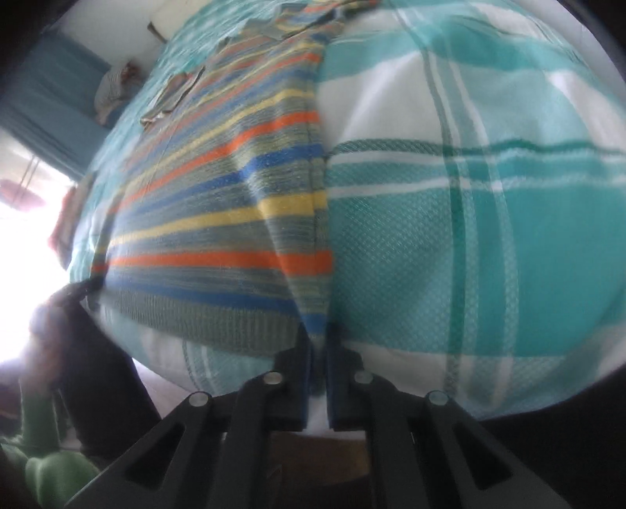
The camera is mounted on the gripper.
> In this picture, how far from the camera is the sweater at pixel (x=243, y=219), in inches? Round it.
5 inches
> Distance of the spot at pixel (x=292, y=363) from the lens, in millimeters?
85 millimeters
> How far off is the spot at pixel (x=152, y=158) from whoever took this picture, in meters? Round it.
0.23 meters
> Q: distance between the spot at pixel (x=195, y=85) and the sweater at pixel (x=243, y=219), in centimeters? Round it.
31 centimeters
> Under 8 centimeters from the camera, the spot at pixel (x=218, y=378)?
nope
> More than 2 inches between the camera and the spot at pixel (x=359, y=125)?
yep
